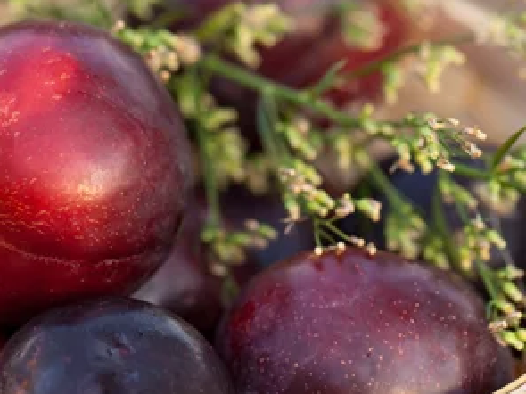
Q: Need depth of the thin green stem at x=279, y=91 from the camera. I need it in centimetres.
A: approx. 38.3 cm
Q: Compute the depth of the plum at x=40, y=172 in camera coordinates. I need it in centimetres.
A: approx. 33.3 cm
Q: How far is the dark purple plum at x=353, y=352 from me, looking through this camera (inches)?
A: approx. 13.0 in
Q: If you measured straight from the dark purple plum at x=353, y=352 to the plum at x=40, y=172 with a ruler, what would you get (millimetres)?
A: approx. 63 mm
